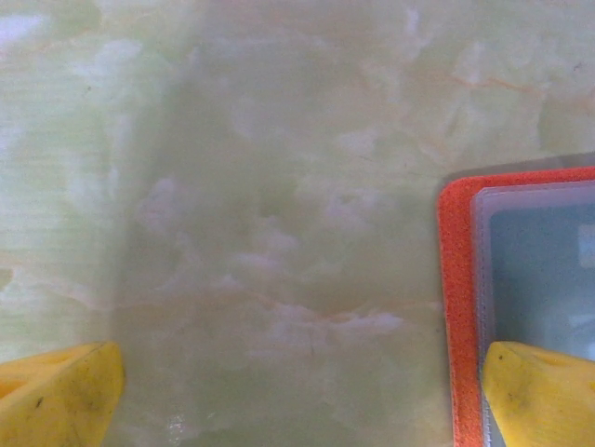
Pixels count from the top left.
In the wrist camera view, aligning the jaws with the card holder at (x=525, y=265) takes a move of 2.4 inches to the right and 0.6 inches up.
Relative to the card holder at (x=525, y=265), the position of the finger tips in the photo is lower.
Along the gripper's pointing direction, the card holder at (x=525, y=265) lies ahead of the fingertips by 0.5 inches.
